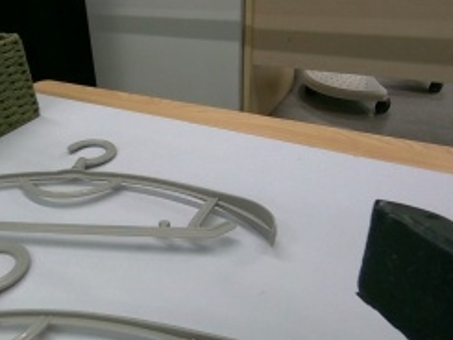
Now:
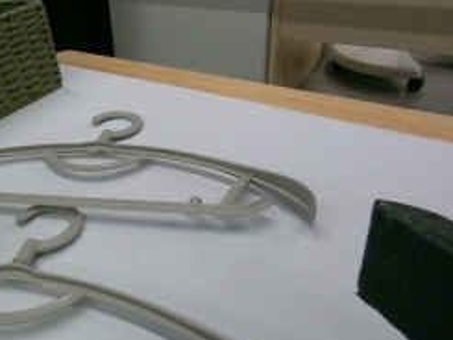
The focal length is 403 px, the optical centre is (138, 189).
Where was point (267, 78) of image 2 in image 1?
[242, 103]
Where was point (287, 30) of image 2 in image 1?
[259, 57]
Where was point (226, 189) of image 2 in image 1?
[193, 212]
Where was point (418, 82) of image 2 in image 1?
[385, 104]
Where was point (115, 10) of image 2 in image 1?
[95, 39]
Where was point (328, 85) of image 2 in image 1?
[301, 109]
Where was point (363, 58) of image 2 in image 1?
[333, 82]
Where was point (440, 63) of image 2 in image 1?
[405, 87]
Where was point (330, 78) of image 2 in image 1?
[303, 102]
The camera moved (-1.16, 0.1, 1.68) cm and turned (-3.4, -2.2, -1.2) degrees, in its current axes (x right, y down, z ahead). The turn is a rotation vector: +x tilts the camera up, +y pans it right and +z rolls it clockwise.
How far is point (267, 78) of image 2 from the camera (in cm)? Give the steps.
Match in image 1: (242, 103)
Lens distortion: small
Corrected for the turn = (242, 103) rotated by (3.4, 2.2, 1.2) degrees = (262, 79)
Disparity in x = 262 - 267 = -5 px, too small to triangulate
Depth ≈ 155.0 cm
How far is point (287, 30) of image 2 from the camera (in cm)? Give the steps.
Match in image 1: (259, 57)
Lens distortion: small
Corrected for the turn = (259, 57) rotated by (3.4, 2.2, 1.2) degrees = (282, 31)
Disparity in x = 282 - 287 = -5 px, too small to triangulate
Depth ≈ 142.3 cm
